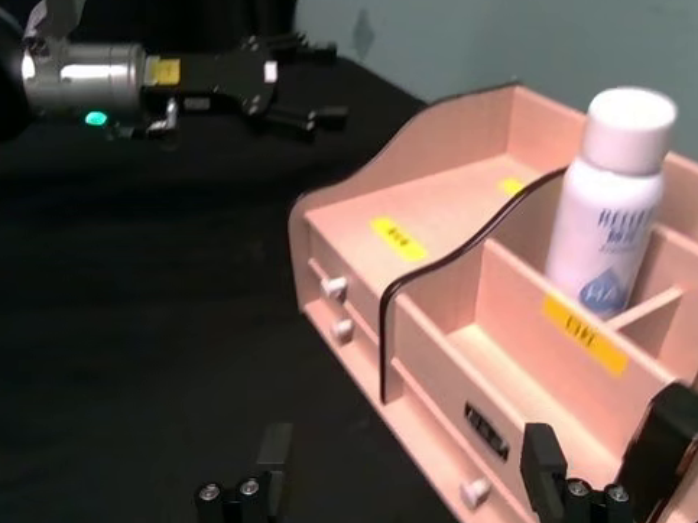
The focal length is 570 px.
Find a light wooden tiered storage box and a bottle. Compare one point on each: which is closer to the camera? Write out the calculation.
Light wooden tiered storage box: at (435, 236), depth ~ 35.1 cm
Bottle: at (612, 185), depth ~ 24.3 cm
Depths: 24.3 < 35.1
Answer: bottle
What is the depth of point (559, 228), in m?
0.27
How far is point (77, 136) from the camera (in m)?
0.67
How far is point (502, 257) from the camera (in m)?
0.30
